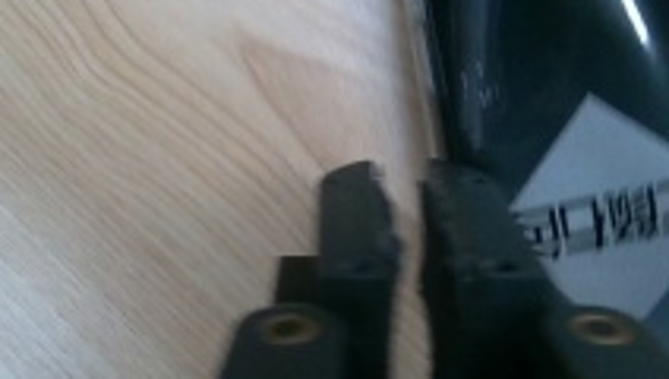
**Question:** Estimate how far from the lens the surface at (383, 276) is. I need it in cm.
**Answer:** 7.6 cm

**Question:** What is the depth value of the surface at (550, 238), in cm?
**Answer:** 10.3 cm

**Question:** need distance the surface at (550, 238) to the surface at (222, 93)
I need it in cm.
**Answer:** 6.9 cm

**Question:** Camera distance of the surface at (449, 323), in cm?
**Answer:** 7.7 cm

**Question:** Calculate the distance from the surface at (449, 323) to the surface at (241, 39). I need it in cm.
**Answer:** 8.0 cm

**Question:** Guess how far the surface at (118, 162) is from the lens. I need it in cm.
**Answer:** 13.6 cm

